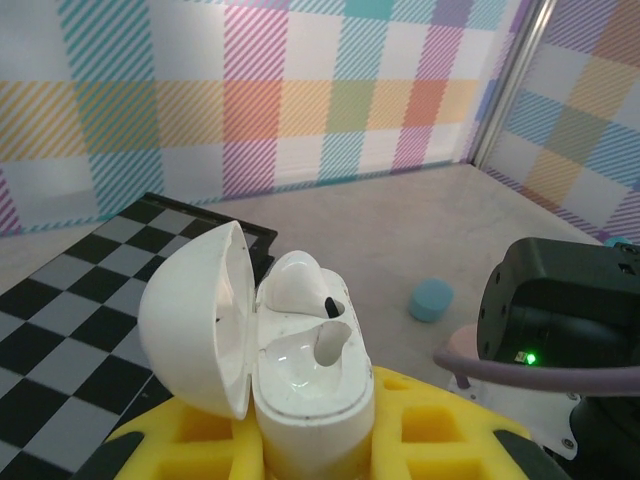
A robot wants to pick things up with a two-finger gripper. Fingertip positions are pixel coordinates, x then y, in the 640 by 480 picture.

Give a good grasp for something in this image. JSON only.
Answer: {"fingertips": [[406, 291], [452, 319]]}

